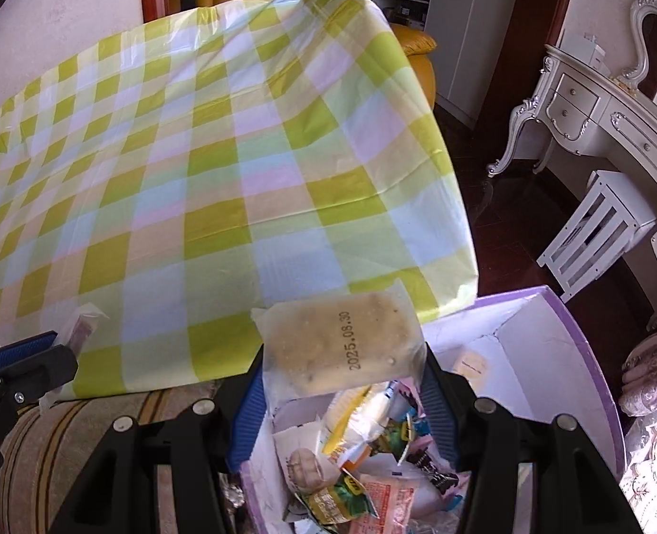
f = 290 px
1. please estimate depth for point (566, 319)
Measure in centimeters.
21.5 cm.
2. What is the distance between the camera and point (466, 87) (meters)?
1.452 m.
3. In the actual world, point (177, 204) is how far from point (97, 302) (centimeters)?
11.5 cm.
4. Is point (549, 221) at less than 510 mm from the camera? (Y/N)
N.
